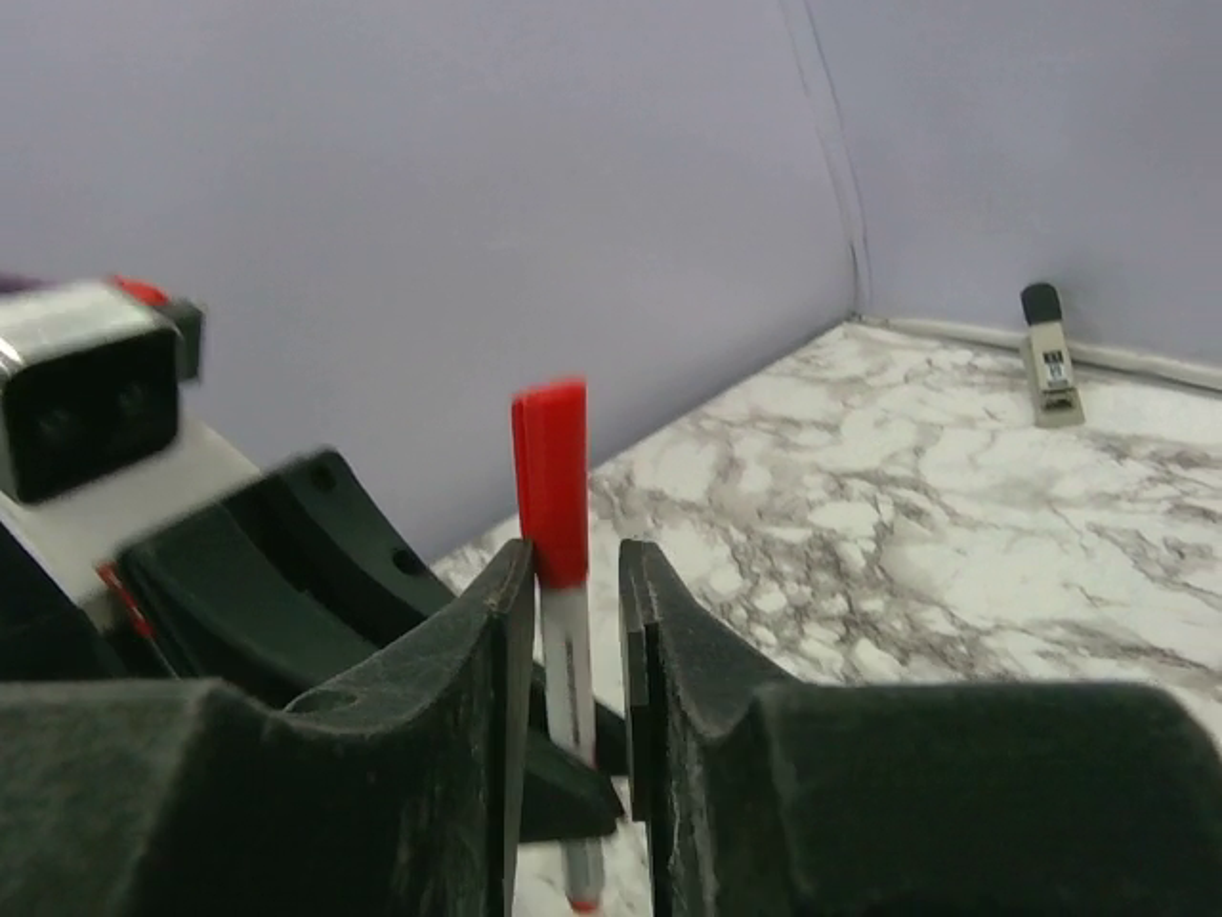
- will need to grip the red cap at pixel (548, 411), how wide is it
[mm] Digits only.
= 13
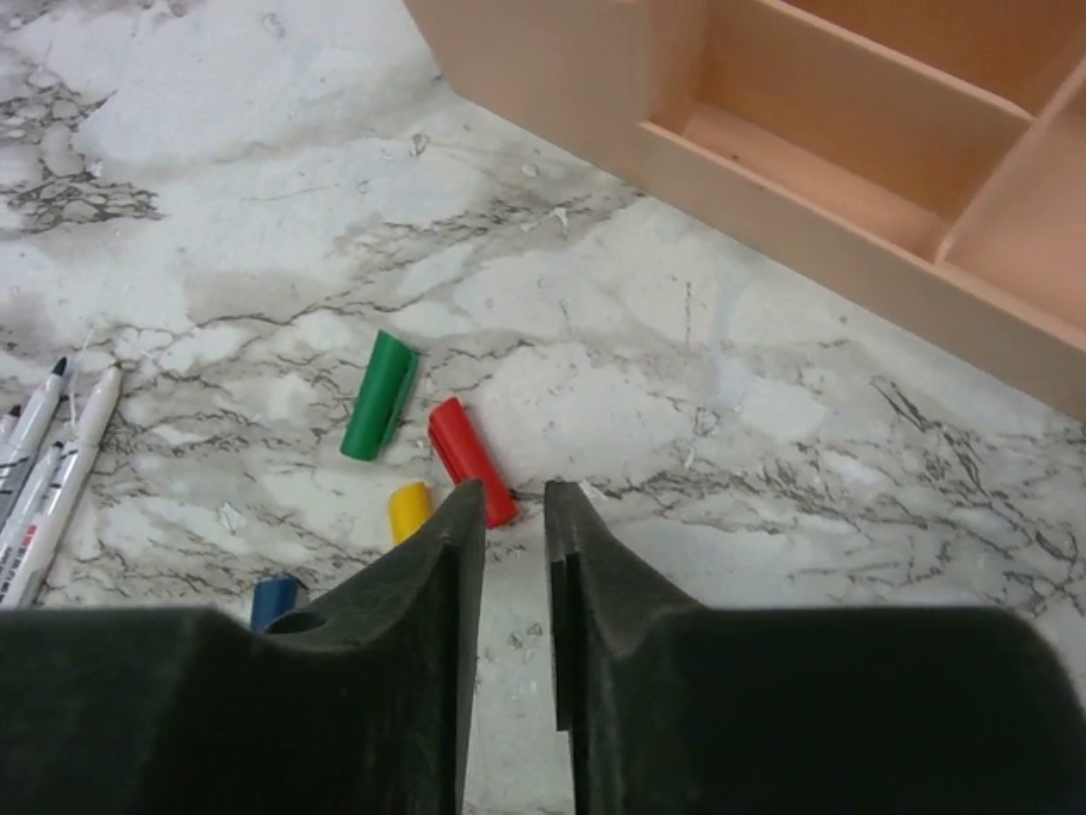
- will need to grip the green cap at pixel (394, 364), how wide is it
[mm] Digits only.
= 14
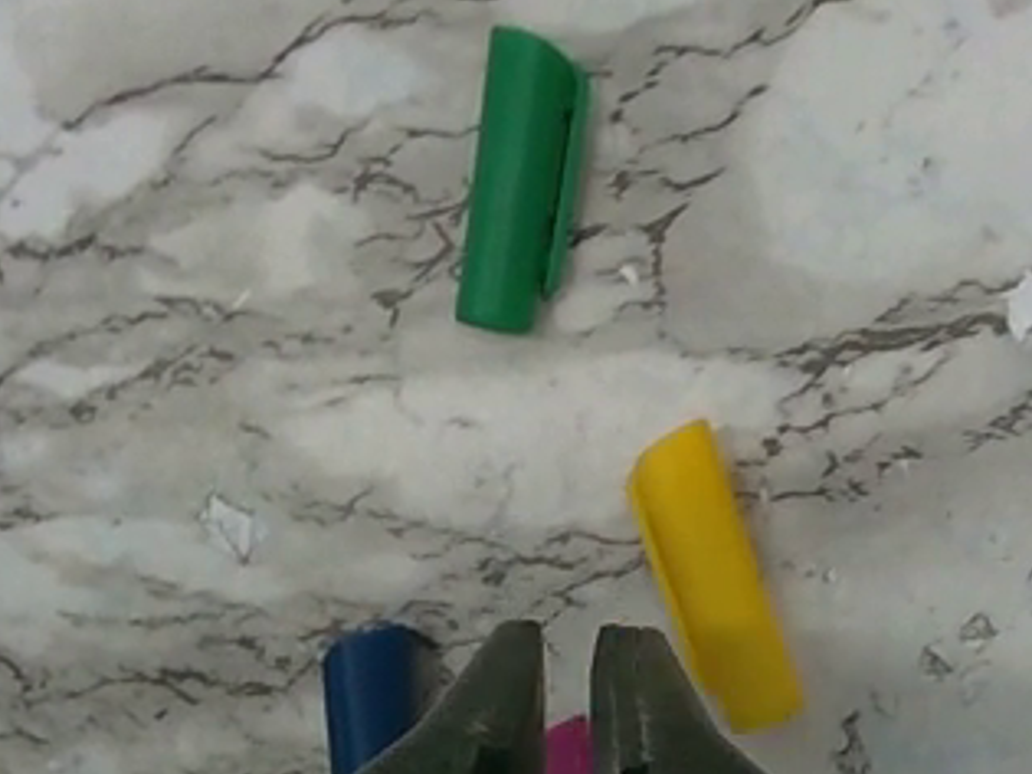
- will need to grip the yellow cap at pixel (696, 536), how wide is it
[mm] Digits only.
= 13
